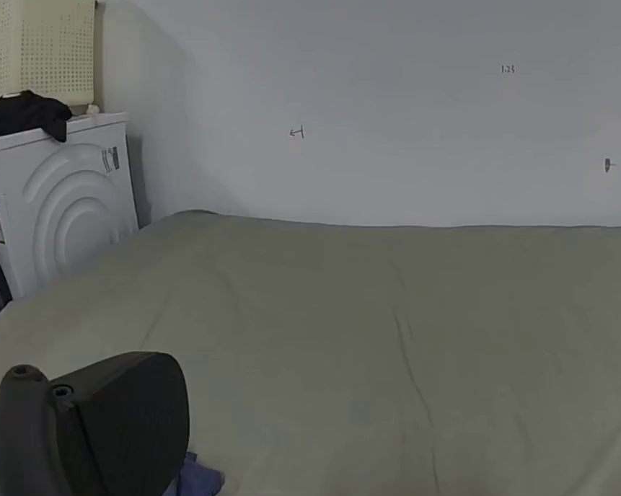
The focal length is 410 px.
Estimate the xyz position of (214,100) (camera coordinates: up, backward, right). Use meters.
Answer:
(0.468, -1.284, -0.333)

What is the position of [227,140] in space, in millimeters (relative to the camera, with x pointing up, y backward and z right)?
(344, -1320, -283)

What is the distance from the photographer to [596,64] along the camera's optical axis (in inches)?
34.91

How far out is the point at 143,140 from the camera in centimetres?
142.6

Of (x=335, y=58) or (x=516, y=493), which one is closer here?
(x=516, y=493)

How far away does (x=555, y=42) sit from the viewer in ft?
2.97

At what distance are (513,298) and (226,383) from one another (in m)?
0.53

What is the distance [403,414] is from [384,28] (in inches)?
39.85

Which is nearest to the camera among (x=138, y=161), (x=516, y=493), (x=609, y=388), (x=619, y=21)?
(x=516, y=493)

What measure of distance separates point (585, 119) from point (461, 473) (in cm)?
105.7

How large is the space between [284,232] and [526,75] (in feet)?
2.71

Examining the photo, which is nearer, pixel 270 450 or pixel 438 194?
pixel 270 450

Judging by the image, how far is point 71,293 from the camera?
0.83 m

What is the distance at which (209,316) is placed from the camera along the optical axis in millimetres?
752

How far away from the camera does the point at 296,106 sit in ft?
3.96

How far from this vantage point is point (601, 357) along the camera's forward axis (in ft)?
1.66

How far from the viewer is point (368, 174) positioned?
1218 mm

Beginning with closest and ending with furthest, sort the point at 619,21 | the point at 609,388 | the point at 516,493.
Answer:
the point at 516,493 → the point at 609,388 → the point at 619,21

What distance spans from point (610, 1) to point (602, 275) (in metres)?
0.82

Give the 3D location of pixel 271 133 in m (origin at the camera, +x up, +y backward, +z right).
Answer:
(0.356, -1.263, -0.131)

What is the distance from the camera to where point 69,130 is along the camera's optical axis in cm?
103.8

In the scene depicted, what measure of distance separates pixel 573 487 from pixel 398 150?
100.3cm

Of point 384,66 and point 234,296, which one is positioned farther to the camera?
point 384,66
